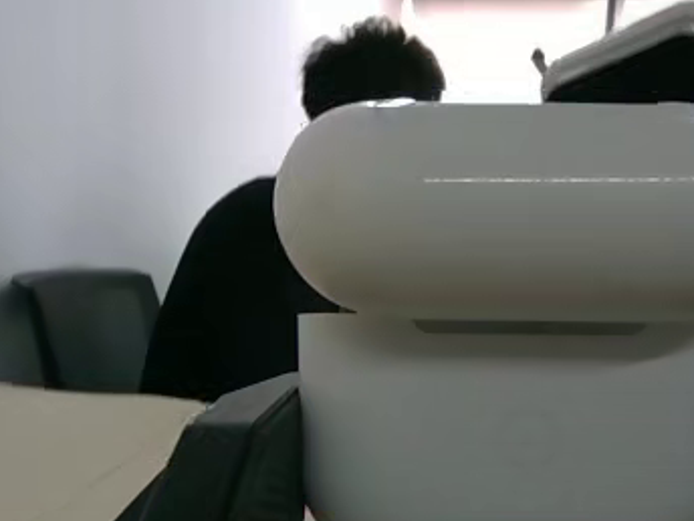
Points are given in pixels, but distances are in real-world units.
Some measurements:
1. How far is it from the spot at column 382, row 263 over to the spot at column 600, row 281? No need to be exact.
Close to 2 cm.
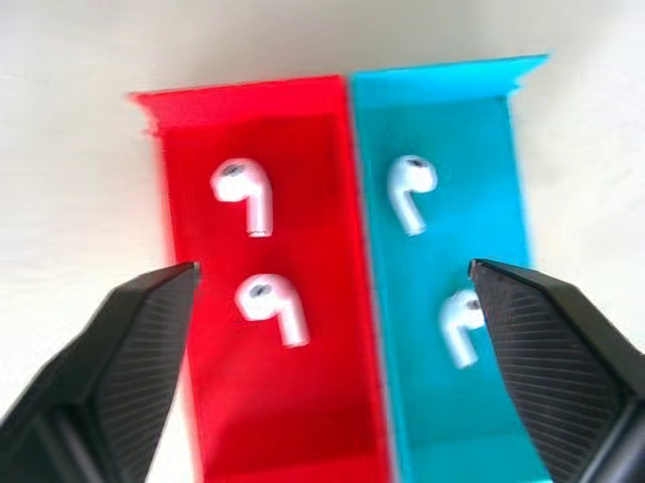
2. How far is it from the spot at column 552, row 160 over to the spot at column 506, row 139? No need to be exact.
Close to 3 cm.
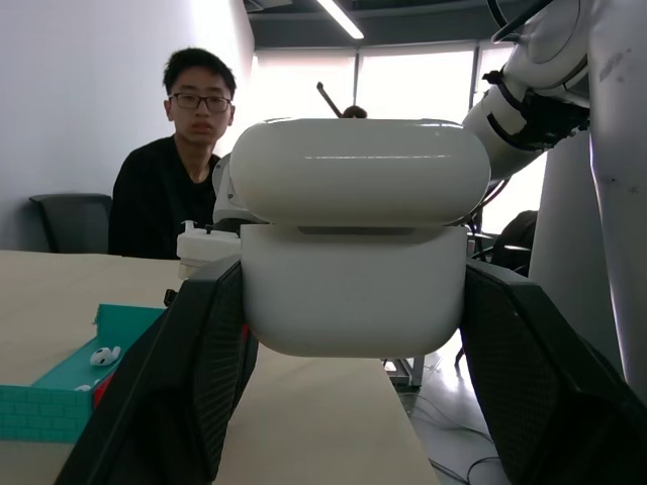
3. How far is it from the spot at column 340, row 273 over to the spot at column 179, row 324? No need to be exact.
Close to 3 cm.
